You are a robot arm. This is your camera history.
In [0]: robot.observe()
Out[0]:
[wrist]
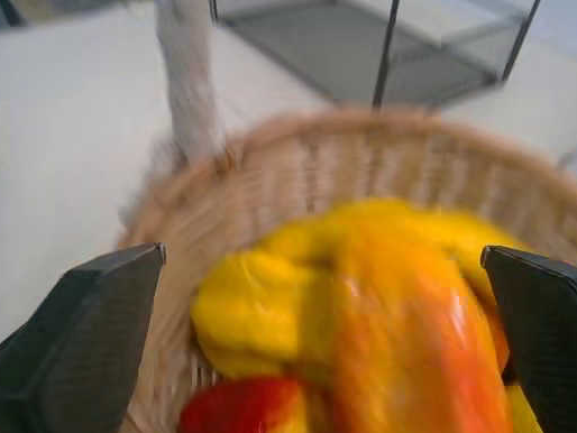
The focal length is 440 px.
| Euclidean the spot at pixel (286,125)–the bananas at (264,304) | 8.7 cm |
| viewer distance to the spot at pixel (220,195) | 20.4 cm |
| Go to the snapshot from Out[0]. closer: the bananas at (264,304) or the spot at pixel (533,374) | the spot at pixel (533,374) |
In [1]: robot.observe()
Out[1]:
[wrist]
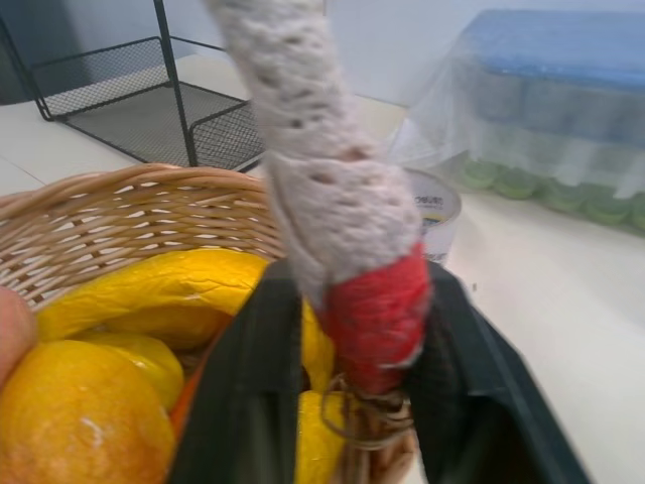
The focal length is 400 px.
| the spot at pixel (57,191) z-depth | 19.0 cm |
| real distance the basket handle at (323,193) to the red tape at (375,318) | 2.0 cm |
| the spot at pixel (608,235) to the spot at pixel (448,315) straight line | 37.0 cm |
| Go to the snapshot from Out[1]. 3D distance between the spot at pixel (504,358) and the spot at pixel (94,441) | 12.5 cm |
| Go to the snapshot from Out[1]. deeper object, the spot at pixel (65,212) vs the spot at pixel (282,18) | the spot at pixel (65,212) |
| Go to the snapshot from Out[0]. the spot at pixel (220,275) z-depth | 19.8 cm |
